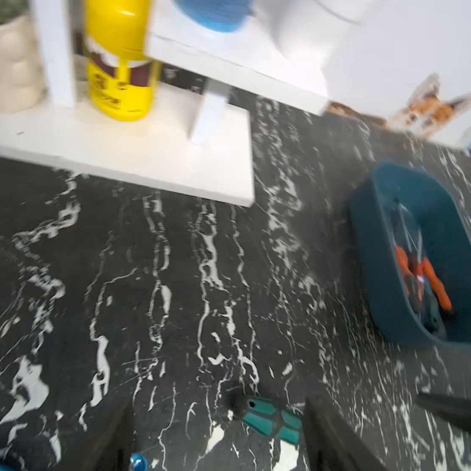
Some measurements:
To get my fingers lined up with the teal screwdriver, which way and how far do I move sideways, in cm? -> Right by 4.7 centimetres
The teal screwdriver: still ahead of the fingertips after they advance 20 centimetres in the direction they face? -> No
up/down in my cam frame to face the teal screwdriver -> Down
